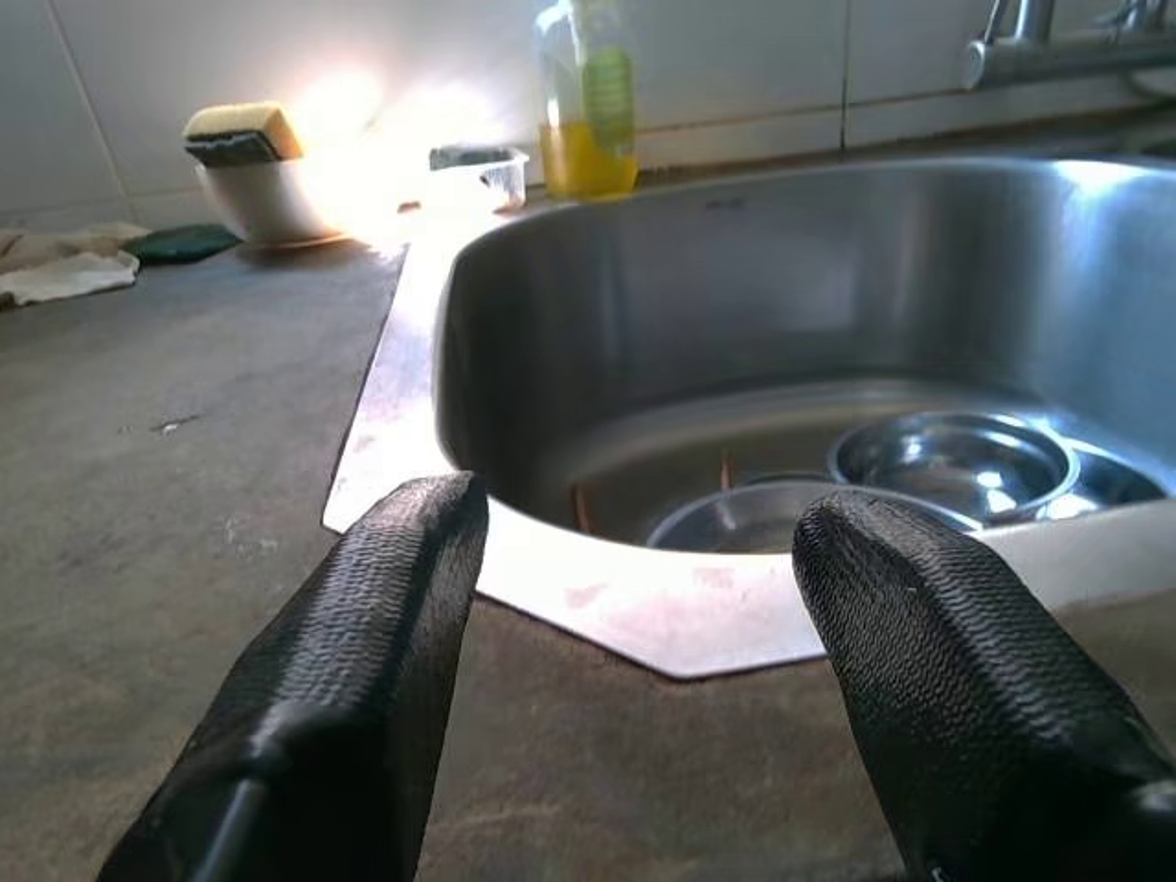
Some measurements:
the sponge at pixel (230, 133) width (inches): 1.4
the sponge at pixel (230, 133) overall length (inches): 2.7
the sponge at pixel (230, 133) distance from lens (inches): 17.7
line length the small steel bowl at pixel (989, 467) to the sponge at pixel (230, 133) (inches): 20.8
